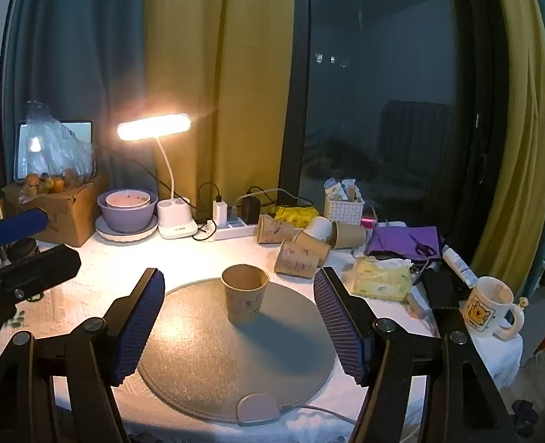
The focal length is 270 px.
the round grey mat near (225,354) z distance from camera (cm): 35.0
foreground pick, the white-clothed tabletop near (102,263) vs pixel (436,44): white-clothed tabletop near (102,263)
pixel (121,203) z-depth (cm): 59.6
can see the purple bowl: True.
